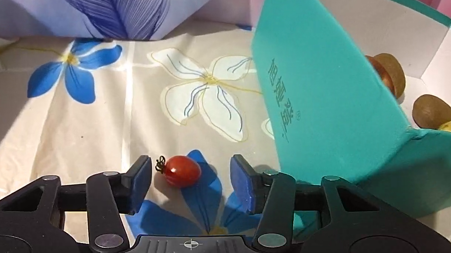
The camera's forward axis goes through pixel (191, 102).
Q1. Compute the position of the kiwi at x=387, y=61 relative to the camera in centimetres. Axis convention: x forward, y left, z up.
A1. (24.5, -21.8, 3.6)

